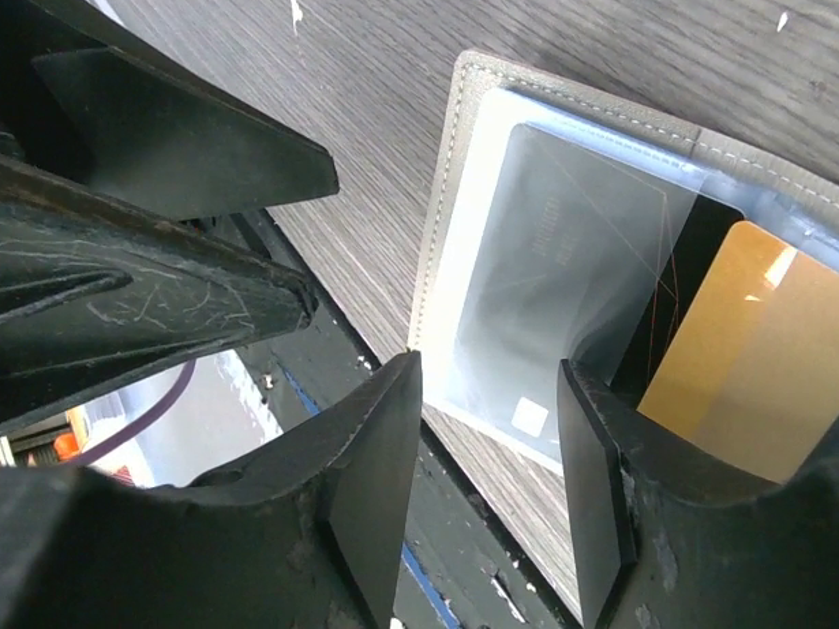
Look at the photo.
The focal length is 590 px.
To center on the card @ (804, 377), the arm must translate right.
